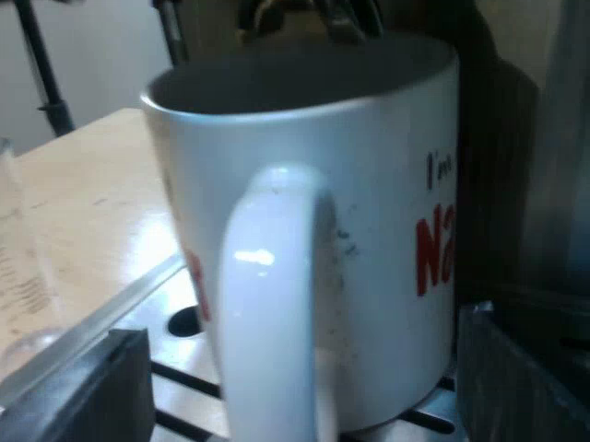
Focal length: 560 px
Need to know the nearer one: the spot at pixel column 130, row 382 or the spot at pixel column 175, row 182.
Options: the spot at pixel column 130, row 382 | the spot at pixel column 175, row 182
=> the spot at pixel column 130, row 382
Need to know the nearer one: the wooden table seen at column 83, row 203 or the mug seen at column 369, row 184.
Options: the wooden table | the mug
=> the mug
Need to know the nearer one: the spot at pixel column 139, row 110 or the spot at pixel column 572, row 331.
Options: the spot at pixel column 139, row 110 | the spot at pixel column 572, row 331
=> the spot at pixel column 572, row 331
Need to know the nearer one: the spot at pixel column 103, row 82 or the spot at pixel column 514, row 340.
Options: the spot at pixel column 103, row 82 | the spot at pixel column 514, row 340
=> the spot at pixel column 514, row 340
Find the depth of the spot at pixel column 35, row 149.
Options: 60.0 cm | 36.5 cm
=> 60.0 cm
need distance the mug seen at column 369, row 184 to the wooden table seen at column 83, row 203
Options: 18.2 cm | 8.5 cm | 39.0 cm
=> 39.0 cm
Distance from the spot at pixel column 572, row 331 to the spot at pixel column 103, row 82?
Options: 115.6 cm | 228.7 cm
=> 115.6 cm
